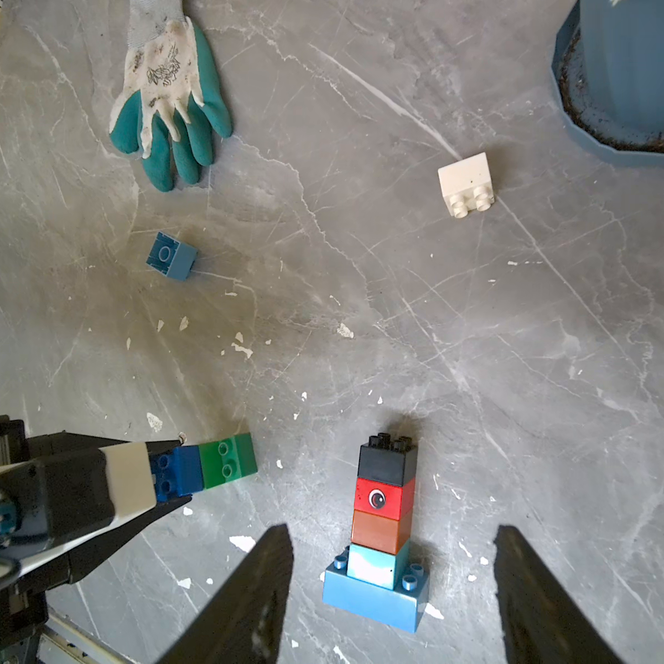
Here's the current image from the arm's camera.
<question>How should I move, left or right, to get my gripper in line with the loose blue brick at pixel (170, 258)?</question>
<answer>Left</answer>
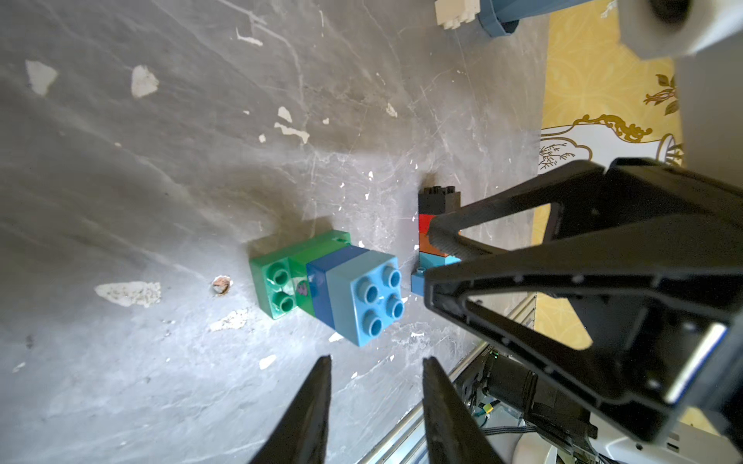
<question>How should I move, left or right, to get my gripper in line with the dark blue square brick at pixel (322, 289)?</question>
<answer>Left</answer>
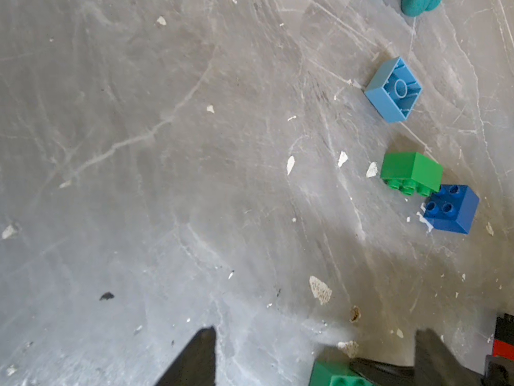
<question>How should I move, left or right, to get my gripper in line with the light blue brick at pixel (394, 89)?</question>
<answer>Right</answer>
